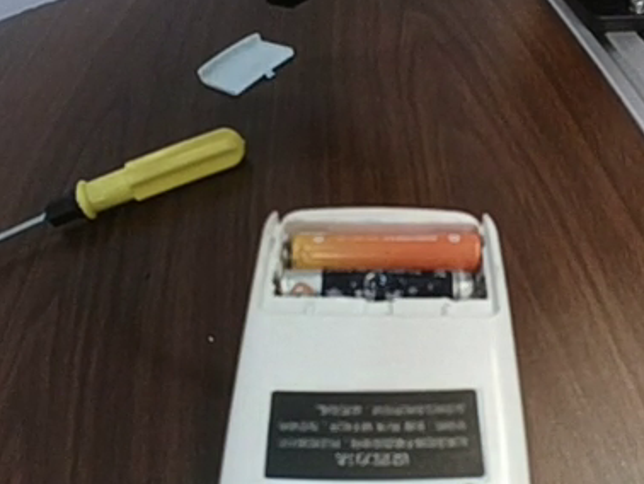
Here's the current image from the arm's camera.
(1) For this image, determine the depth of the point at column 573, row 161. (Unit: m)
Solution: 0.232
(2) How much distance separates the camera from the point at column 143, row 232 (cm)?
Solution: 25.0
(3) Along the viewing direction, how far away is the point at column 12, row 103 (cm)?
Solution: 37.3
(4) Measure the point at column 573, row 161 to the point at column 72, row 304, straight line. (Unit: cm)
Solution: 22.5
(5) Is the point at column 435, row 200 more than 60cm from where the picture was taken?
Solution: No
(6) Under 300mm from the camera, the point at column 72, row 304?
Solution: Yes
